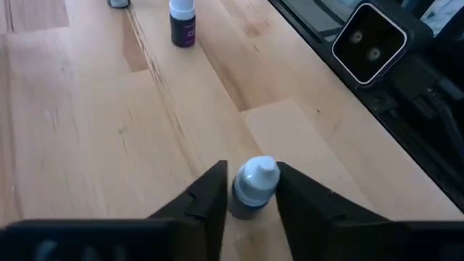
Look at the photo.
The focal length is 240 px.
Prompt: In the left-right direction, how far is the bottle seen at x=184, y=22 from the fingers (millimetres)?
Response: Roughly 45 mm to the left.

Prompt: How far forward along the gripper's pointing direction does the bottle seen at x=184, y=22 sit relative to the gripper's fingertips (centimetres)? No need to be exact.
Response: Approx. 9 cm.

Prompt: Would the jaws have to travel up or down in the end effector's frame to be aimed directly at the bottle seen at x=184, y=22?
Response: It's up.

